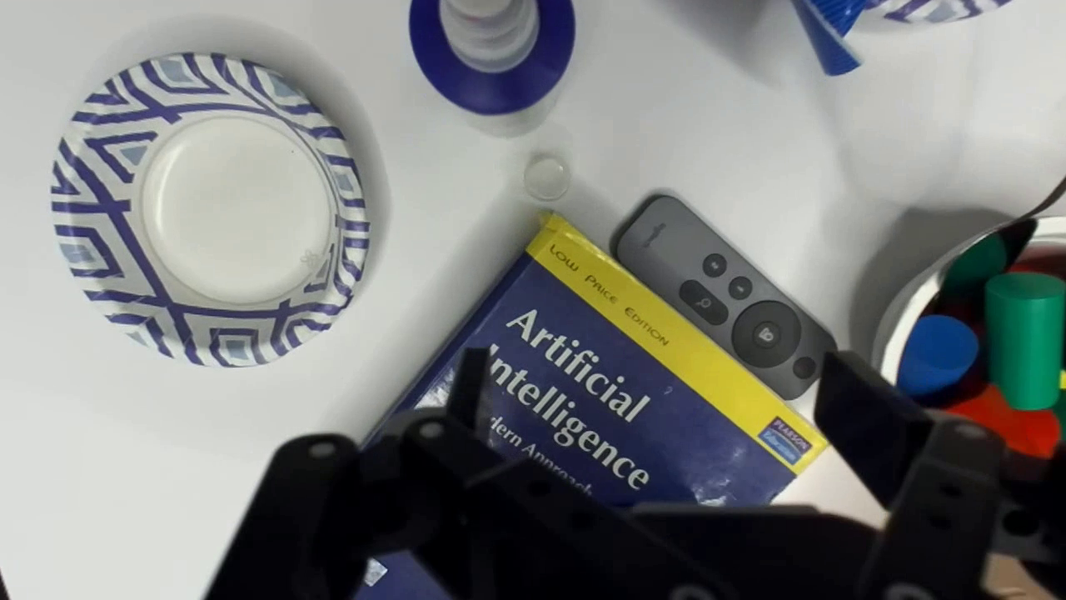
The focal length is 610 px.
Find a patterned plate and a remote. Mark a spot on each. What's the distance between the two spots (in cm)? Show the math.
Patterned plate: at (209, 320), depth ≈ 32.0 cm
Remote: at (724, 292), depth ≈ 33.4 cm
Gap in the image plane ≈ 27.4 cm
Depth gap = 33.4 - 32.0 = 1.4 cm
Distance = √(gap in the image plane² + depth gap²) = √(27.4² + 1.4²) = 27.4 cm
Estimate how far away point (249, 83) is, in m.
0.28
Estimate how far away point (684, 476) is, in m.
0.31
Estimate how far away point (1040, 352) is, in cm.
27.8
